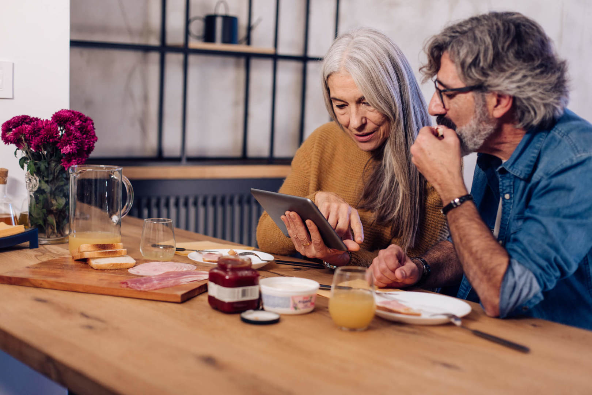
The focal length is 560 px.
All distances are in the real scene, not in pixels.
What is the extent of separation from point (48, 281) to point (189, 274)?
30 cm

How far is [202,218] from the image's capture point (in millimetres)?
3652

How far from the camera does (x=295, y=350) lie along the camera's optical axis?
889mm

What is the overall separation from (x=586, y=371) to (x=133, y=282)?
86cm

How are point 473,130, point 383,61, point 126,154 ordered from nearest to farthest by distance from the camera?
point 473,130 → point 383,61 → point 126,154

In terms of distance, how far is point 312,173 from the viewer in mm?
1928

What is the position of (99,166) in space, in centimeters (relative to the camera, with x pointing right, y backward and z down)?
(-52, -146, -8)

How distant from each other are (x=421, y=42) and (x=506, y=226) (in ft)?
9.68

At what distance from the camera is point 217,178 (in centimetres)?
356

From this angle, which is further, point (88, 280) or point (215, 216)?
point (215, 216)

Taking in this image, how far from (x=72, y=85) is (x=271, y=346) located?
2774mm

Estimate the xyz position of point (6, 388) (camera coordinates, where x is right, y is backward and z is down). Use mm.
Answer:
(-838, -1609, 551)

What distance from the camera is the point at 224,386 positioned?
760 mm

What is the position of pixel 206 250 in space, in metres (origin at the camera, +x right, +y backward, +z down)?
(-0.25, -1.57, 0.15)

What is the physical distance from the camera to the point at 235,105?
12.5 feet

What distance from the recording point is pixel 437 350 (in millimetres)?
919

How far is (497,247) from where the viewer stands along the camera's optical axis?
1.13 m

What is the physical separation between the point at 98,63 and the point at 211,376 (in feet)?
9.51

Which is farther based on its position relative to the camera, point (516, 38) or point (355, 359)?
point (516, 38)

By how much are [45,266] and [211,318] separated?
510 millimetres

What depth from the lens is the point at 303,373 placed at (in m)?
0.80

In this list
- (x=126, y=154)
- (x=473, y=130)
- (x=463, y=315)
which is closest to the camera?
(x=463, y=315)

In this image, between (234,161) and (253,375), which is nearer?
(253,375)
